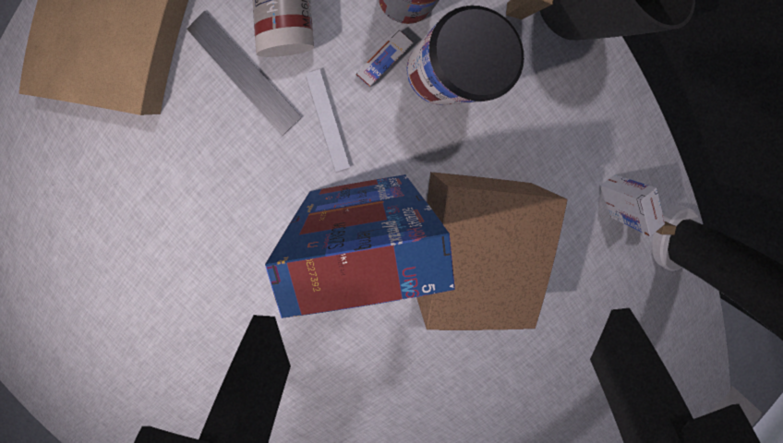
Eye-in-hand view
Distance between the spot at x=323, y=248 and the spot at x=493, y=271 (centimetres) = 17.6 centimeters
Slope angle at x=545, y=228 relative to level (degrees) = 0 deg
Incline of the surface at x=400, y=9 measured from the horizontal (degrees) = 90 deg
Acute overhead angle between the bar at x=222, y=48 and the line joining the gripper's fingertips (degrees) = 51 deg
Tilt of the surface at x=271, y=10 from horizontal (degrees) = 9 deg
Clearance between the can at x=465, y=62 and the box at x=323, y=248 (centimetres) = 7.3 centimeters
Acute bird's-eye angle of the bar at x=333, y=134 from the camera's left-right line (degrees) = 74 deg
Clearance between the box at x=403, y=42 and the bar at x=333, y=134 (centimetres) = 3.0 centimeters
